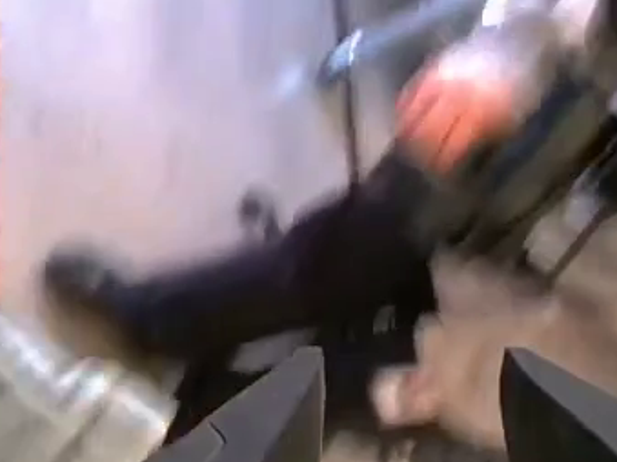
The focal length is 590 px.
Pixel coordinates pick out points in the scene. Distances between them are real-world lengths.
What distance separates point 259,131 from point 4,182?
78.3cm

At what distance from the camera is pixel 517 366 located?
90 mm

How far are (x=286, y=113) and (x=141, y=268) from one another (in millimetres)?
796

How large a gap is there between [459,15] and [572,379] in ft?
6.536

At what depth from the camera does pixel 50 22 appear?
124.5 cm

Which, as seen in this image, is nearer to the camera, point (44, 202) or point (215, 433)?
point (215, 433)

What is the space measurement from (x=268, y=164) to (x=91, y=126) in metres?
0.571

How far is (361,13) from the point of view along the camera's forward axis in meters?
2.491

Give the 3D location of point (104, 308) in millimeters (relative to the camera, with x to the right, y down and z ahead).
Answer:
(-362, 139, 1066)

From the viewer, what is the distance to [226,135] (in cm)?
160.6

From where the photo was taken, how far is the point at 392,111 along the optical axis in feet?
8.158

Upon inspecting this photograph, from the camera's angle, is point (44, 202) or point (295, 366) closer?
point (295, 366)

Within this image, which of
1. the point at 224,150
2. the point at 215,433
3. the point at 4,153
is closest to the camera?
the point at 215,433

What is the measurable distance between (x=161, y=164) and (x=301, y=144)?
1.959 ft

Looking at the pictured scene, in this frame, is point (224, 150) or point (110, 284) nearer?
point (110, 284)

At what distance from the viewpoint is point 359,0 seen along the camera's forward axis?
98.73 inches

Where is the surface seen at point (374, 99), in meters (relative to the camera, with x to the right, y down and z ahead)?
(0.266, -0.525, 2.385)

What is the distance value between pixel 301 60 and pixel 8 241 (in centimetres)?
122.6

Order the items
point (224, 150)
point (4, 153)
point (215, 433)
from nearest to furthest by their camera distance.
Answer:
point (215, 433) → point (4, 153) → point (224, 150)

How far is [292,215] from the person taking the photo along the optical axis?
175.3cm

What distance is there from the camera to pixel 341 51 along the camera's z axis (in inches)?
83.42

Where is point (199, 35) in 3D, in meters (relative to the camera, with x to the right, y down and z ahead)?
(-0.288, -0.519, 1.620)

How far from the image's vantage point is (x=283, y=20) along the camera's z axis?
1984mm
